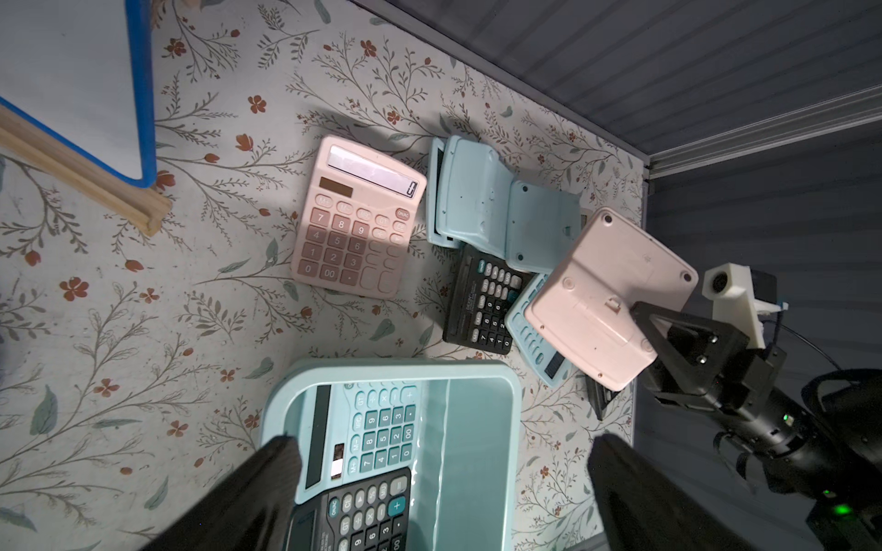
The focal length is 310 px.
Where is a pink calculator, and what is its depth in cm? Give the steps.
Location: (365, 190)
Endpoints: (338, 290), (376, 151)
Span in the image = √((376 − 338)² + (290 − 151)²) = 144 px
Actual span ≈ 14.5 cm
Depth = focal length × actual span / span in the image = 310 × 14.5 / 144 = 31.2 cm
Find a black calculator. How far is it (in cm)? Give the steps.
Location: (488, 285)
Endpoints: (475, 348), (495, 257)
Span in the image = √((495 − 475)² + (348 − 257)²) = 93 px
Actual span ≈ 12.1 cm
Depth = focal length × actual span / span in the image = 310 × 12.1 / 93 = 40.3 cm
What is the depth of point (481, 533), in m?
0.30
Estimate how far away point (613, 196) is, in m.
0.61
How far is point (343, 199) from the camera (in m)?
0.33
